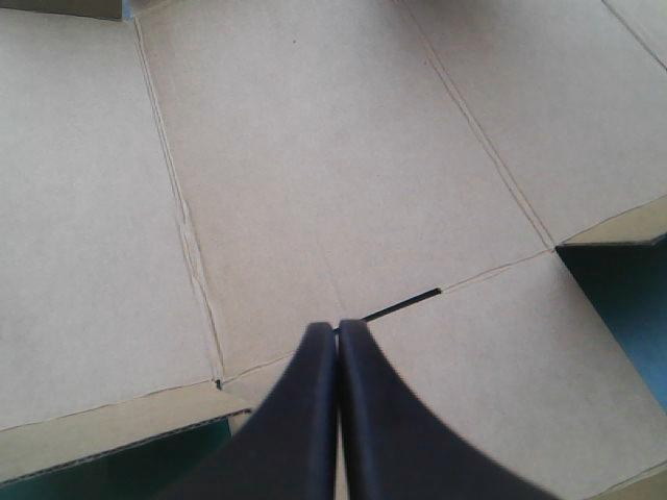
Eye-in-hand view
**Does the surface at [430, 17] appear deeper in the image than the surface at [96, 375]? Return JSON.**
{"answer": true}

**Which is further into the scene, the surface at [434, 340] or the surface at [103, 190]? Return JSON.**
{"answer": "surface at [103, 190]"}

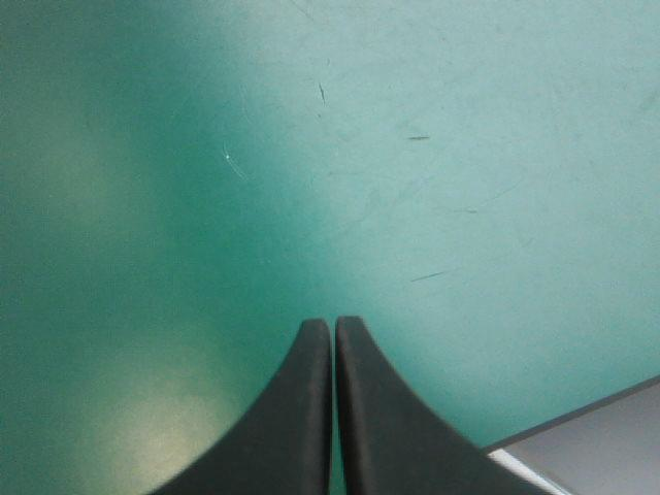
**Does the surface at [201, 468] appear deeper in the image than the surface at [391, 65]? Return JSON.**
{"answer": false}

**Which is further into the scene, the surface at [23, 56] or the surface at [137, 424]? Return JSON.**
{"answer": "surface at [23, 56]"}

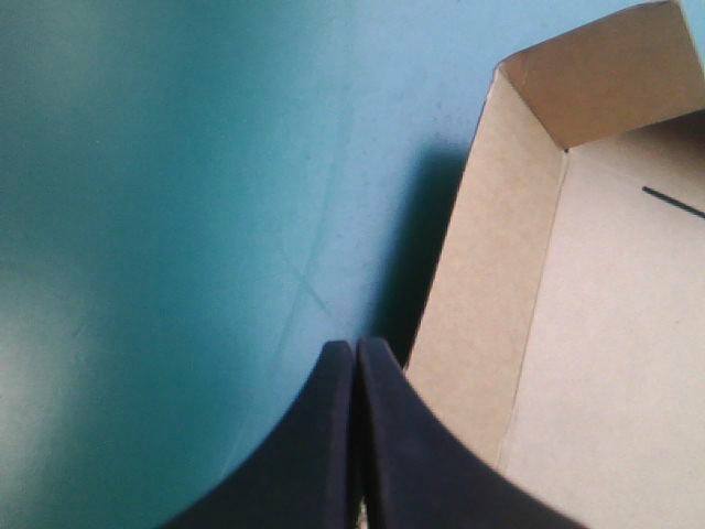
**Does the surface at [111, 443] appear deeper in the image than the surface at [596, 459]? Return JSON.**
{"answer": false}

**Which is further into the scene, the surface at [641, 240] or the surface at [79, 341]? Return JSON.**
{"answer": "surface at [641, 240]"}

